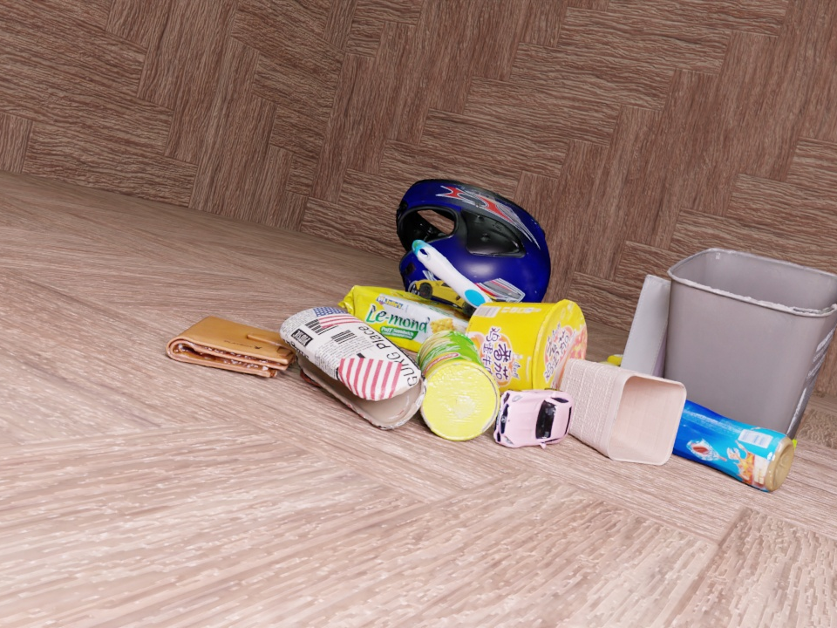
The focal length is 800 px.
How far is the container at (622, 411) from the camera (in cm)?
85.8
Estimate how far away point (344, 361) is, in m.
0.660
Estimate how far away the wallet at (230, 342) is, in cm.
77.6
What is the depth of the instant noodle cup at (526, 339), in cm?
96.4
